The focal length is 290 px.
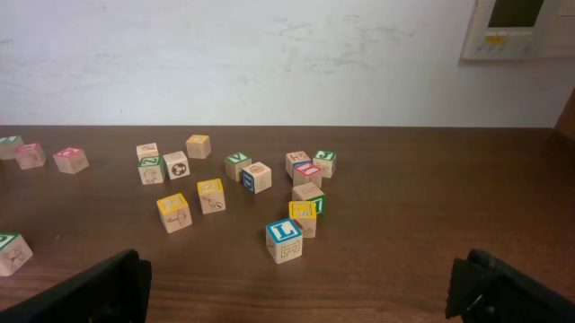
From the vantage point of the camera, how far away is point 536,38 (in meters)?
0.54

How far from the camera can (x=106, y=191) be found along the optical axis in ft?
1.37

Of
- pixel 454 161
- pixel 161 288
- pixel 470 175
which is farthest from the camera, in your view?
pixel 454 161

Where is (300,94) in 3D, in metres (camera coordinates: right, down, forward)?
(0.032, -0.136, 0.601)

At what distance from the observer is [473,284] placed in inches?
3.04

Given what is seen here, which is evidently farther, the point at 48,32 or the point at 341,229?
the point at 48,32

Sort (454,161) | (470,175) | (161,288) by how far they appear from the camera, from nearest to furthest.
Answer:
1. (161,288)
2. (470,175)
3. (454,161)

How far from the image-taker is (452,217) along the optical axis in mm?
369

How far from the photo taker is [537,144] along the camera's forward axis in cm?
55.8

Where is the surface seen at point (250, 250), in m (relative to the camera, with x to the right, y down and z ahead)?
(-0.038, 0.100, 0.321)

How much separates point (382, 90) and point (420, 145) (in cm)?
13.7

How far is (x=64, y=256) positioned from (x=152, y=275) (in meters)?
0.31

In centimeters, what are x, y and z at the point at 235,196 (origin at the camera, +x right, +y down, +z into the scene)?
(-6.9, 5.0, 40.8)

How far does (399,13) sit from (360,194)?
35.3 centimetres

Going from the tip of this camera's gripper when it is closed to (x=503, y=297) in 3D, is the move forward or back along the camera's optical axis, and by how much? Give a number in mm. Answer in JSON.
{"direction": "back", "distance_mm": 27}

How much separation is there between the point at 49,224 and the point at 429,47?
2.203 feet

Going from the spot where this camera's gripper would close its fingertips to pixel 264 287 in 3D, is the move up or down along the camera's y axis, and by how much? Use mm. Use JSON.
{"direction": "down", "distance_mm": 88}

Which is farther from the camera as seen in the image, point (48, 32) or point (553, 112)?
point (553, 112)

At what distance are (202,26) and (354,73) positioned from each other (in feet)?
0.99

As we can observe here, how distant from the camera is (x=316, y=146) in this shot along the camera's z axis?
547mm

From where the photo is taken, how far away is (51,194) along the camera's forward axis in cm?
41.2

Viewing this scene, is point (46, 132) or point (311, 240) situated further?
point (46, 132)

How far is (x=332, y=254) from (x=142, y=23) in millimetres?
523

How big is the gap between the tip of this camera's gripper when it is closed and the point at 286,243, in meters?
0.21

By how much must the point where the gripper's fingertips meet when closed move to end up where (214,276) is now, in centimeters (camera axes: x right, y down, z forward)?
(-7.0, 8.1, 19.5)

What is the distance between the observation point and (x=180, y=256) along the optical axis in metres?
0.31

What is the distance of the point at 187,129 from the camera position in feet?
2.01
